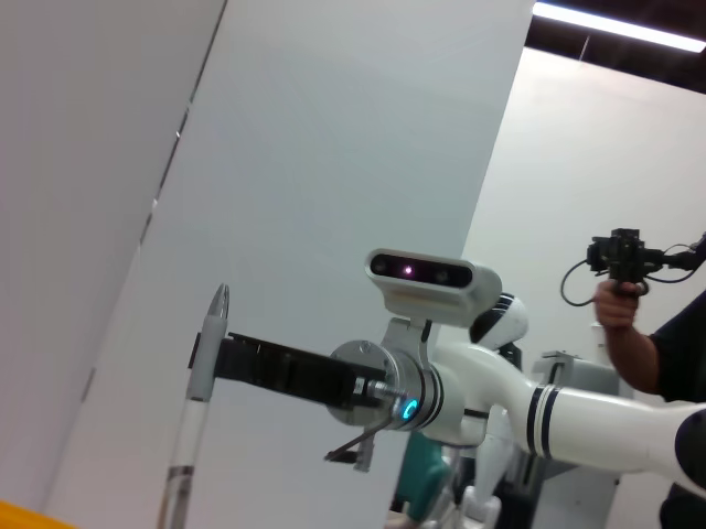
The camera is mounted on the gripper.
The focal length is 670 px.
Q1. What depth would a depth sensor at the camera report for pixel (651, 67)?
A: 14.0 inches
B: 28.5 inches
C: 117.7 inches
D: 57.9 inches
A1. C

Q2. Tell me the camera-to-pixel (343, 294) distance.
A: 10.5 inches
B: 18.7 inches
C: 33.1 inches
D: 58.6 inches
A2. C

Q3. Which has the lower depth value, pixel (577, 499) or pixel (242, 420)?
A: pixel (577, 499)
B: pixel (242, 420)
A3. B

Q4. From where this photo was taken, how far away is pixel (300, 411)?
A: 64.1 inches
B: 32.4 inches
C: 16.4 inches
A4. B

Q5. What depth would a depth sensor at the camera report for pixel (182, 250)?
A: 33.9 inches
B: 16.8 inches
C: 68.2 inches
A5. A

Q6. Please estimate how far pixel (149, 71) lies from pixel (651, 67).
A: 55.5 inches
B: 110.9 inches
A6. B

